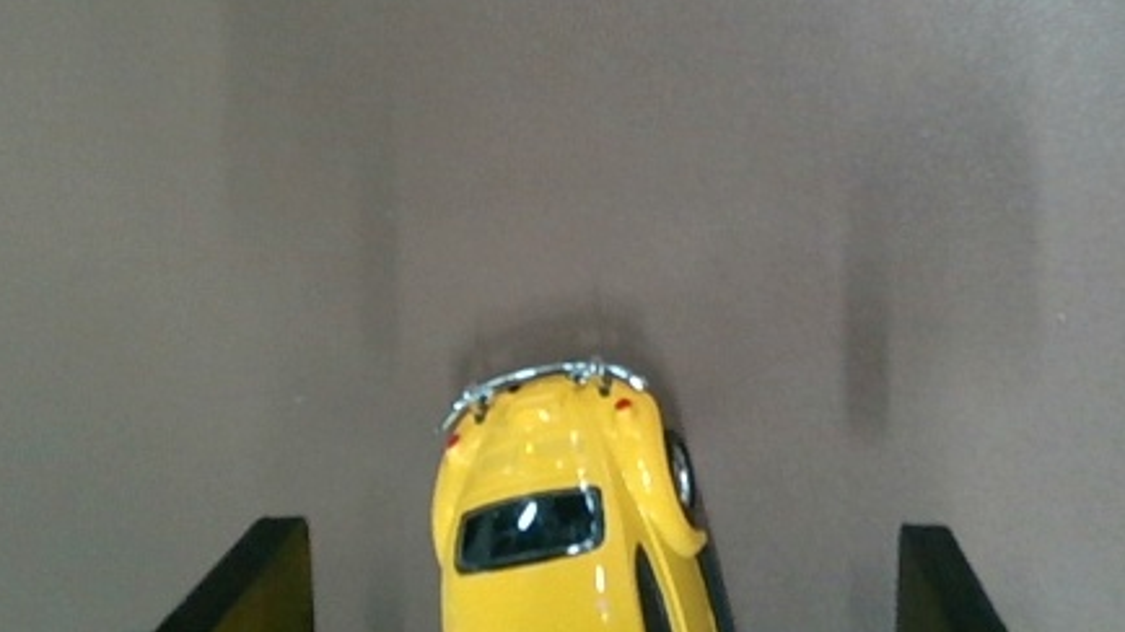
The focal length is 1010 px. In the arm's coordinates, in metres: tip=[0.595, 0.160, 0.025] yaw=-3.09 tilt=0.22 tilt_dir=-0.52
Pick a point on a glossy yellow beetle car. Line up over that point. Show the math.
Glossy yellow beetle car: pixel (581, 620)
Going straight down, the gripper lands at: (614, 547)
Gap right in the picture ~ -0.002 m
Gap up in the picture ~ -0.008 m
Picture right, in the arm's axes = (cos(yaw), sin(yaw)) = (cos(-3.09), sin(-3.09)) = (-0.999, -0.052)
Picture up, in the arm's axes = (-sin(yaw), cos(yaw)) = (0.052, -0.999)
Move = gap right * picture right + gap up * picture up = -0.002 * (-0.999, -0.052) + (-0.008) * (0.052, -0.999) = (0.002, 0.008) m
Target = tip + move = (0.595, 0.160) + (0.002, 0.008) = (0.597, 0.168) m
Distance to move = sqrt(0.002**2 + 0.008**2) = 0.008 m
Lined up already (within 0.02 m)? 0.008 < 0.02, so yes
